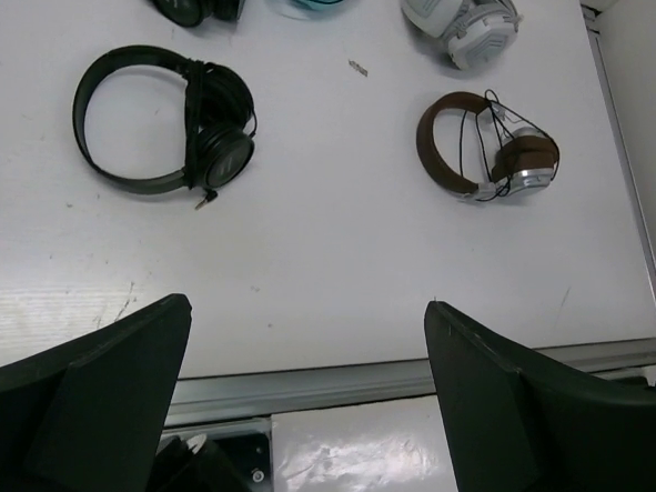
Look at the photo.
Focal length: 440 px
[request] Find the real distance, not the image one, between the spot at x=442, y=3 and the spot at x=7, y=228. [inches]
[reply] Approximately 22 inches.
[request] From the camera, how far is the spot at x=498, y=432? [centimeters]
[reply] Approximately 9 centimeters.
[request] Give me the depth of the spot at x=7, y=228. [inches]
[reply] Approximately 15 inches.
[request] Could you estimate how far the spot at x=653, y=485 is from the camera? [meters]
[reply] Approximately 0.05 meters.
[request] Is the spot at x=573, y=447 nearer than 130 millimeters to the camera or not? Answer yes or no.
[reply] Yes.
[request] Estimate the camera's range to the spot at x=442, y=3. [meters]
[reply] Approximately 0.59 meters.
